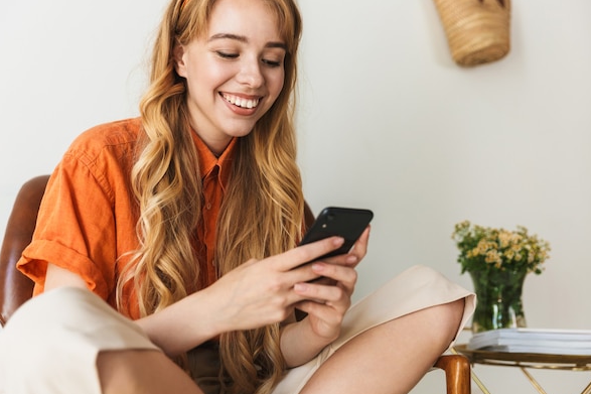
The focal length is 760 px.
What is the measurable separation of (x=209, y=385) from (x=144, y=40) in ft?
3.26

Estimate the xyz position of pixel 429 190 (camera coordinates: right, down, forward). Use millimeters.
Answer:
(418, -19, 2370)

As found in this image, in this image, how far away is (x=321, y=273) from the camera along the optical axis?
1.12 m

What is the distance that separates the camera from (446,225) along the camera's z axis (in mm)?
2383

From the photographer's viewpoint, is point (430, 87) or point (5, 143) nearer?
point (5, 143)

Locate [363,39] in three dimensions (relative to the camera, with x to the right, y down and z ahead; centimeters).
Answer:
(21, -47, 229)

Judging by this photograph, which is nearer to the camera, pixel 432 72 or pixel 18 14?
pixel 18 14

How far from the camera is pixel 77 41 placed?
1.94 metres

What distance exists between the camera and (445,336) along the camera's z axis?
1212mm

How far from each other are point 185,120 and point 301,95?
28.1 inches

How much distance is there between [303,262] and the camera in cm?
107

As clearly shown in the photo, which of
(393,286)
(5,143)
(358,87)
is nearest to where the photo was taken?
(393,286)

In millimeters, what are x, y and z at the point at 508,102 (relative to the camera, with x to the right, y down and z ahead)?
(701, -311, 2489)

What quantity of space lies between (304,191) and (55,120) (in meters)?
0.72

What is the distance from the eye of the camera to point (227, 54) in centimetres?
145

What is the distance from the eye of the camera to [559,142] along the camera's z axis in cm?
253

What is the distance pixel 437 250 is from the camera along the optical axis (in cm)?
237

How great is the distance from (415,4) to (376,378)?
1.51 metres

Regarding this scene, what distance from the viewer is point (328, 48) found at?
2241 mm

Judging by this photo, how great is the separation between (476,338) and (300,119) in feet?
2.71

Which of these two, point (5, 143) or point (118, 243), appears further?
point (5, 143)

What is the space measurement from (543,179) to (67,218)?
171 centimetres

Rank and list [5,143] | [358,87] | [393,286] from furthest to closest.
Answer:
[358,87] > [5,143] > [393,286]
